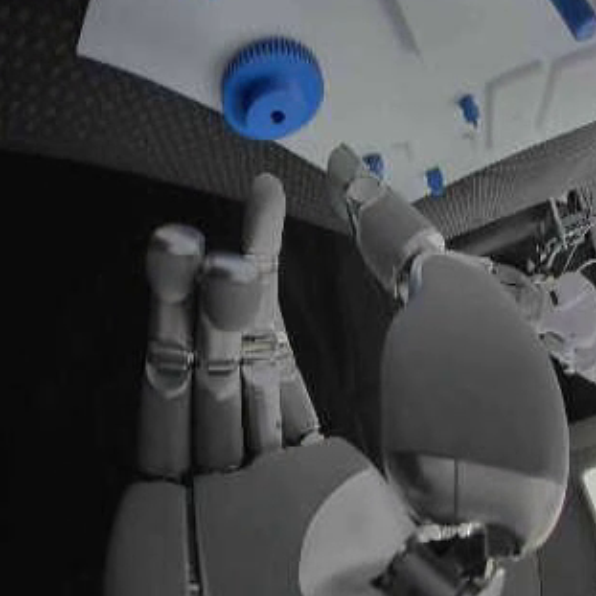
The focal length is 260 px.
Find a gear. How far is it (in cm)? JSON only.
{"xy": [273, 85], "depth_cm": 11.9}
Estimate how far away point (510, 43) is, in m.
0.120
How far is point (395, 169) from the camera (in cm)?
27.7
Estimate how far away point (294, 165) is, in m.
0.235
